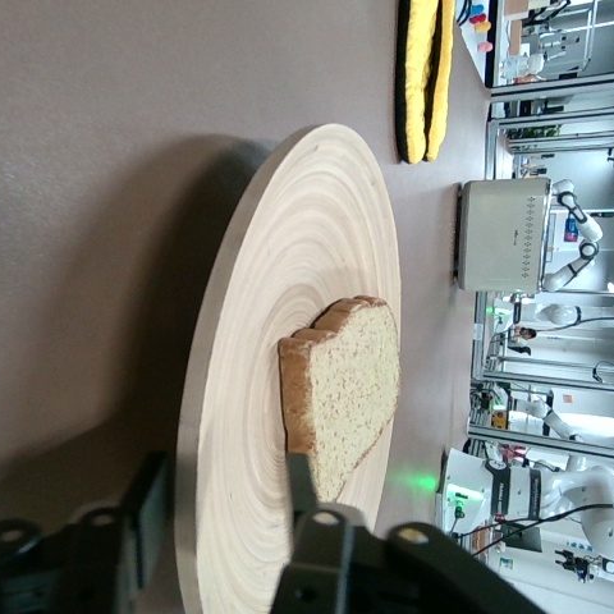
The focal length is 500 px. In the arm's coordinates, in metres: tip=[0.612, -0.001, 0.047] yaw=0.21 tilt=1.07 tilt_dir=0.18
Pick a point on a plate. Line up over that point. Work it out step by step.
Plate: at (267, 384)
Where the gripper would land: (115, 470)
Offset right in the picture: about 0.100 m
Offset up in the picture: about 0.010 m
Picture right, in the arm's axes = (cos(yaw), sin(yaw)) = (cos(0.21), sin(0.21)) = (0.978, 0.208)
Picture up, in the arm's axes = (-sin(yaw), cos(yaw)) = (-0.208, 0.978)
Move = offset right * picture right + offset up * picture up = 0.100 * (0.978, 0.208) + 0.010 * (-0.208, 0.978) = (0.096, 0.031) m
Target = tip + move = (0.612, -0.001) + (0.096, 0.031) = (0.708, 0.030) m
Distance to move = sqrt(0.096^2 + 0.031^2) = 0.101 m
Lined up before the move (within 0.02 m)? 0.101 >= 0.02, so no
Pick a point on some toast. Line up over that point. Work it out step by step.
Toast: at (343, 390)
Where the gripper would land: (115, 470)
Offset right in the picture: about 0.165 m
Offset up in the picture: about -0.007 m, ignoring height (the point only appears above the landing spot because of the viewpoint)
Picture right, in the arm's axes = (cos(yaw), sin(yaw)) = (cos(0.21), sin(0.21)) = (0.978, 0.208)
Picture up, in the arm's axes = (-sin(yaw), cos(yaw)) = (-0.208, 0.978)
Move = offset right * picture right + offset up * picture up = 0.165 * (0.978, 0.208) + (-0.007) * (-0.208, 0.978) = (0.163, 0.027) m
Target = tip + move = (0.612, -0.001) + (0.163, 0.027) = (0.775, 0.026) m
Distance to move = sqrt(0.163^2 + 0.027^2) = 0.165 m
Lined up before the move (within 0.02 m)? 0.165 >= 0.02, so no
